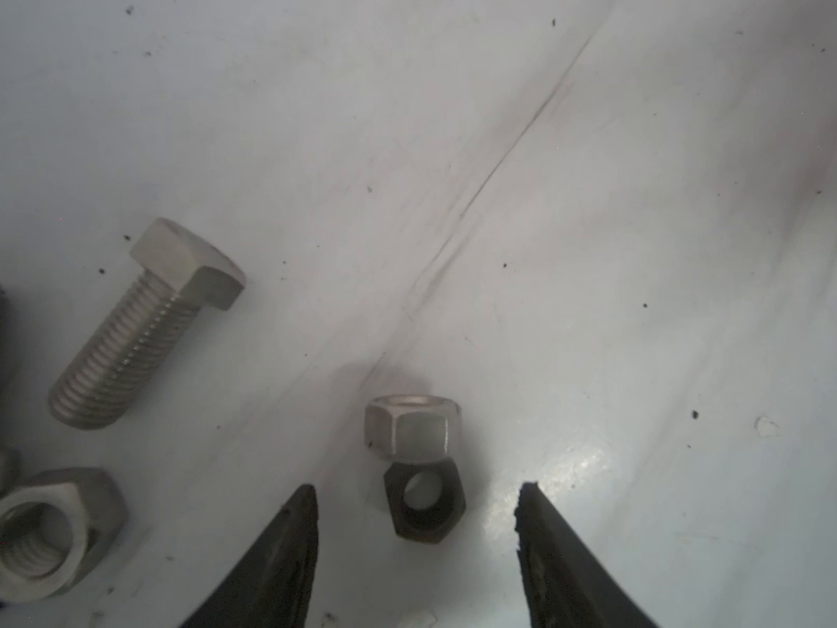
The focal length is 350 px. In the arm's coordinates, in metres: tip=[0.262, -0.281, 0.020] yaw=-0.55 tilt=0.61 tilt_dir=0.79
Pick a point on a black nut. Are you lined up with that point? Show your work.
Black nut: at (419, 524)
Going straight down, the gripper lands at: (414, 505)
Offset right in the picture ≈ 0.002 m
Offset up in the picture ≈ -0.005 m
Picture right, in the arm's axes = (cos(yaw), sin(yaw)) = (cos(-0.55), sin(-0.55)) = (0.853, -0.523)
Picture up, in the arm's axes = (-sin(yaw), cos(yaw)) = (0.523, 0.853)
Move = offset right · picture right + offset up · picture up = 0.002 · (0.853, -0.523) + (-0.005) · (0.523, 0.853) = (-0.001, -0.005) m
New position = tip + move = (0.262, -0.281) + (-0.001, -0.005) = (0.261, -0.286) m
Length of the move = √((-0.001)² + (-0.005)²) = 0.005 m
Lined up (within 0.02 m)? 0.005 < 0.02, so yes
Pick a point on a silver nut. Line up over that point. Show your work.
Silver nut: at (42, 537)
Going straight down, the gripper lands at: (414, 505)
Offset right in the picture ≈ -0.091 m
Offset up in the picture ≈ -0.003 m
Picture right, in the arm's axes = (cos(yaw), sin(yaw)) = (cos(-0.55), sin(-0.55)) = (0.853, -0.523)
Picture up, in the arm's axes = (-sin(yaw), cos(yaw)) = (0.523, 0.853)
Move = offset right · picture right + offset up · picture up = -0.091 · (0.853, -0.523) + (-0.003) · (0.523, 0.853) = (-0.079, 0.045) m
New position = tip + move = (0.262, -0.281) + (-0.079, 0.045) = (0.183, -0.236) m
Length of the move = √((-0.079)² + 0.045²) = 0.091 m
Lined up before moving (within 0.02 m)? 0.091 ≥ 0.02, so no
